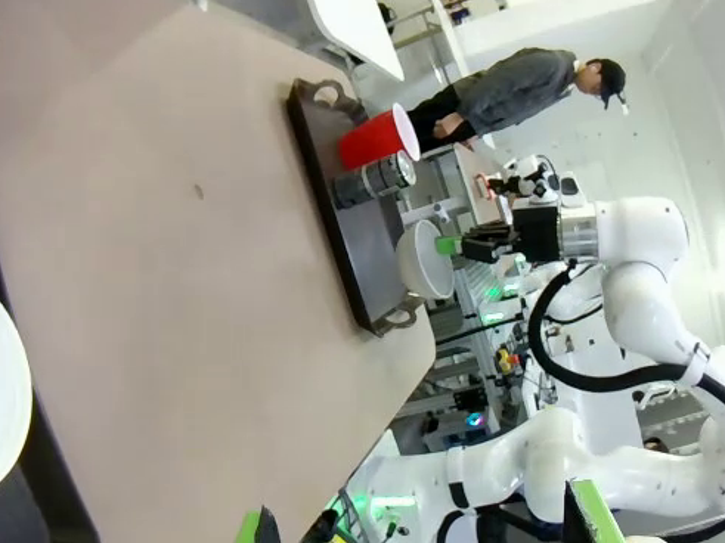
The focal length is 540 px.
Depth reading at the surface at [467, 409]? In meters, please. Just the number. 2.97
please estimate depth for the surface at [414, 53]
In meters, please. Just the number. 3.69
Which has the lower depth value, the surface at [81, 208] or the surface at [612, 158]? surface at [81, 208]
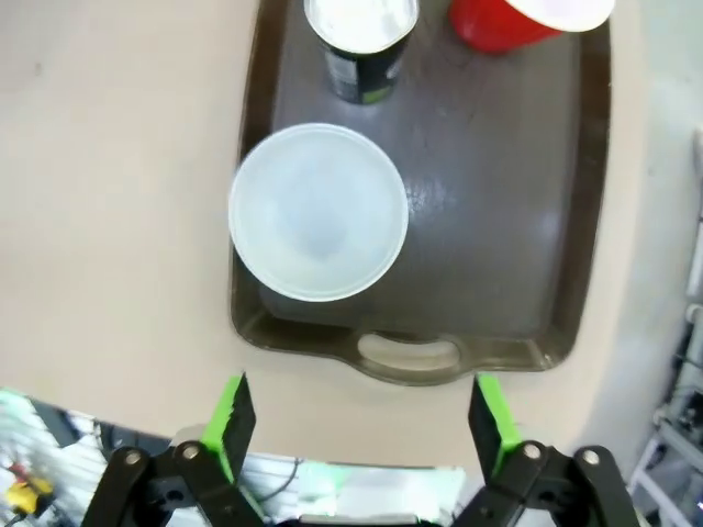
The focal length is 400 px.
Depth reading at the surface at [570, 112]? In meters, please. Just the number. 0.29
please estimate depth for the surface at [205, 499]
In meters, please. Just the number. 0.08
